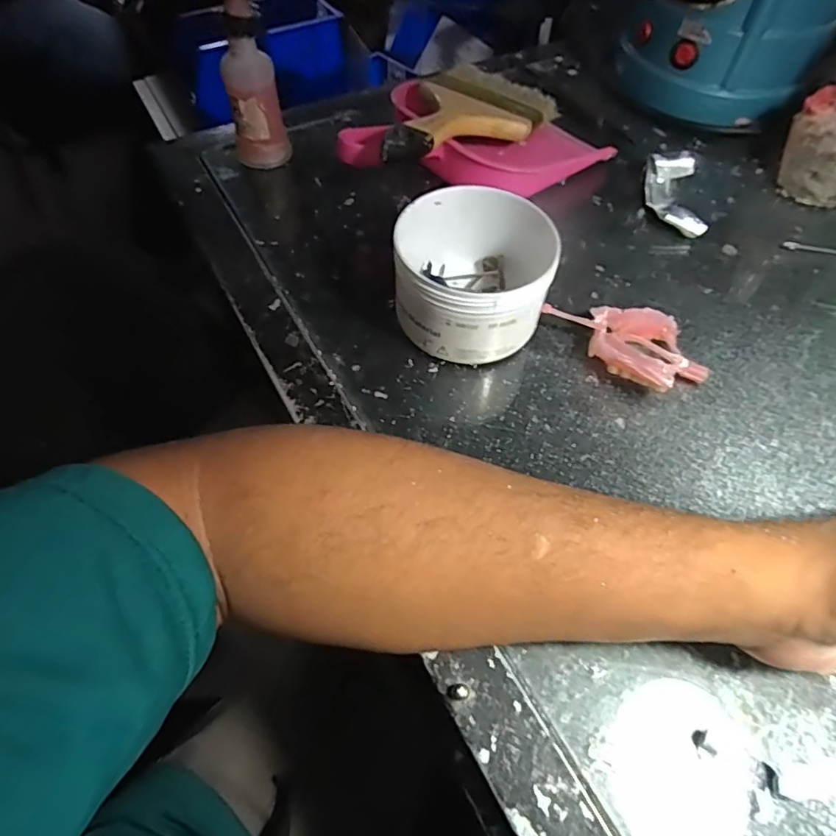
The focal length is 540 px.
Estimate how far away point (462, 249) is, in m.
0.298
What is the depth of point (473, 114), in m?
0.403
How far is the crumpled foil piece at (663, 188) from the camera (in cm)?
40.7
